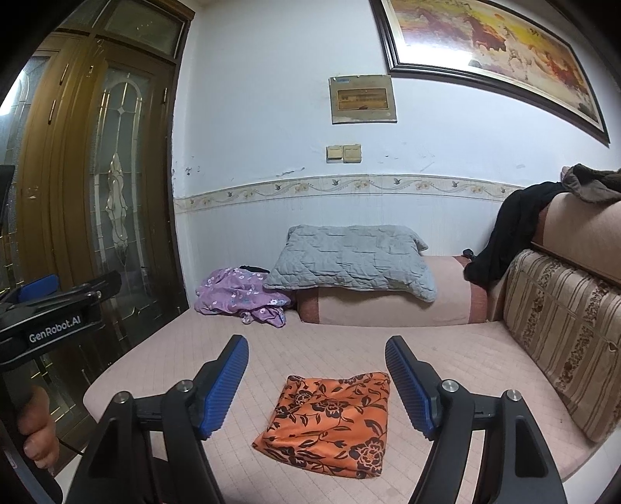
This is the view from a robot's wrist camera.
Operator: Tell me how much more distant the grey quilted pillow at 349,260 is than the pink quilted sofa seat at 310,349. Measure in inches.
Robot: About 4.7 inches.
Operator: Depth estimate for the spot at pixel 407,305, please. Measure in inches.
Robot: It's 34.2 inches away.
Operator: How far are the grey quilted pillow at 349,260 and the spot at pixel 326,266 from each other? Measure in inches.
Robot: Just about 3.5 inches.
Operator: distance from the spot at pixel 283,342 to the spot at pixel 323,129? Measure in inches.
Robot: It comes to 40.4 inches.
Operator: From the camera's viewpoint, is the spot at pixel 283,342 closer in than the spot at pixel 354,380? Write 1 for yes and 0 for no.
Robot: 0
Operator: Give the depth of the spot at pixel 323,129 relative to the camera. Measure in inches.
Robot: Approximately 41.9 inches.
